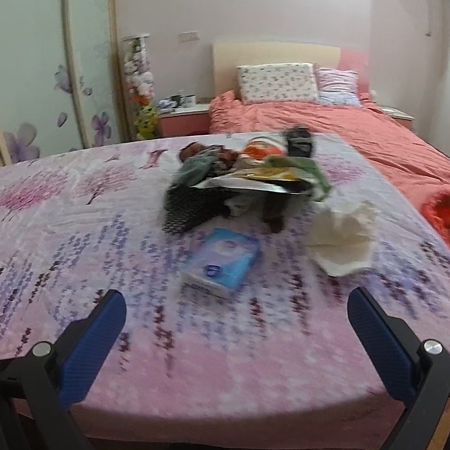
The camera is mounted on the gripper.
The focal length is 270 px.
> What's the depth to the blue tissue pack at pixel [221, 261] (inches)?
9.5 in
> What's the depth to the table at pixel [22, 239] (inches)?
11.7 in
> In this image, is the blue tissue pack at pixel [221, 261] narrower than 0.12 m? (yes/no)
yes
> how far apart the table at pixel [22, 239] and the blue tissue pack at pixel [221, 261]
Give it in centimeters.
30.5 cm
